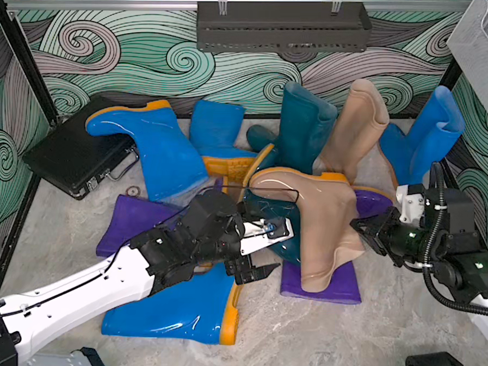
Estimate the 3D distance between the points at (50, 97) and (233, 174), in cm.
62.3
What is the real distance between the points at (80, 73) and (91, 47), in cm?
10.6
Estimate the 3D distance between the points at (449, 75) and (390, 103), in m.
0.178
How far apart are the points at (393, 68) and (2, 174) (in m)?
1.111
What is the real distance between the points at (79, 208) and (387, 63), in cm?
94.5
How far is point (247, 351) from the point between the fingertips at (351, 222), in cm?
34.0
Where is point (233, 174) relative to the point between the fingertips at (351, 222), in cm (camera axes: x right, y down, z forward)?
-22.5, -7.5, 27.9
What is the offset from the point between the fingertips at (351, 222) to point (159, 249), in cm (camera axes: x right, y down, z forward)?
-34.3, 0.0, -21.0
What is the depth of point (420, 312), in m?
0.857
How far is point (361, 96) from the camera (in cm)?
92.1
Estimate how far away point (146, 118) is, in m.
1.084
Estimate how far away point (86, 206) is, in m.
1.024
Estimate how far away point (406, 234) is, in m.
0.650
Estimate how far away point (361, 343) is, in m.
0.816
